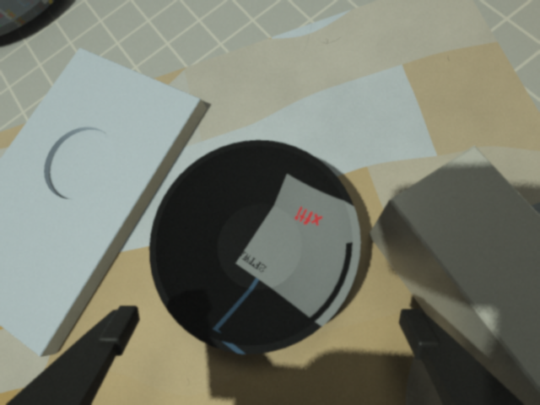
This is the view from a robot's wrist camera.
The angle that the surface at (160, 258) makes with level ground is 48°.
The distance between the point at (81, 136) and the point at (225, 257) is 117 millimeters.
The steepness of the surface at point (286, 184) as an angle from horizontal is 41°.
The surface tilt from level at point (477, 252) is 0°.
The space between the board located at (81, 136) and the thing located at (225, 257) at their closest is 27 millimeters.
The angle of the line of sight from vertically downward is 18°.
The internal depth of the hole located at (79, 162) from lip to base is 4 millimeters.
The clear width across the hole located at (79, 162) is 45 millimeters.
